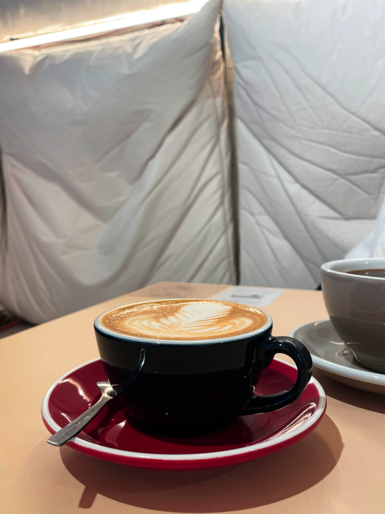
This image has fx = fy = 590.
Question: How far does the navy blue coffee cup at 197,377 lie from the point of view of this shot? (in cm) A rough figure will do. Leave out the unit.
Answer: 31

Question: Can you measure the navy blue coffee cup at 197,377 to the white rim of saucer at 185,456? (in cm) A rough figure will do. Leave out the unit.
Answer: 4

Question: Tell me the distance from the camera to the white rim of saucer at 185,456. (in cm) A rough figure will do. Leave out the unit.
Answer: 28

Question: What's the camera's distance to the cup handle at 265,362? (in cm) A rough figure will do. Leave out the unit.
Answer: 33

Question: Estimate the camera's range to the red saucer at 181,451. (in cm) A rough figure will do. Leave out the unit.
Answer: 30

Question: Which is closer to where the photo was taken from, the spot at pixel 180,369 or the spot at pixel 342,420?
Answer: spot at pixel 180,369

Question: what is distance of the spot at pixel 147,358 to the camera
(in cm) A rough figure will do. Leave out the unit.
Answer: 31

